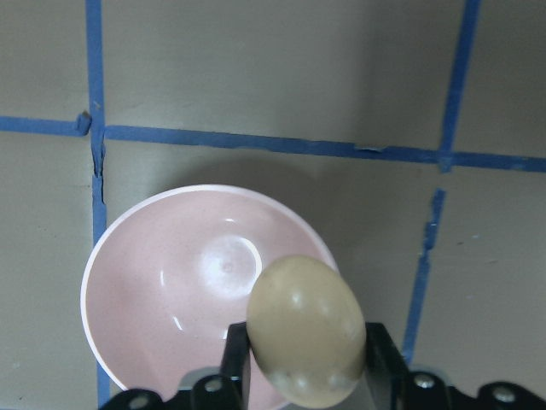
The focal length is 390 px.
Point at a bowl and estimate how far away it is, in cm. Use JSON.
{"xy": [173, 269], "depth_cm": 29.1}
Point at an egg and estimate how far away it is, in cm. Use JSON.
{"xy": [305, 330], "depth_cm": 13.9}
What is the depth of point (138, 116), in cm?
27.7
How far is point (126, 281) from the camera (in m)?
0.277
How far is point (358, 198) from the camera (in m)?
0.290
